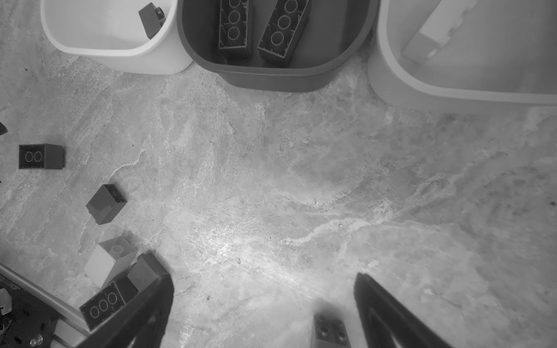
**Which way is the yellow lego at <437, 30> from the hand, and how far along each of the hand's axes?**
14.5 cm right, then 11.4 cm up, then 13.0 cm forward

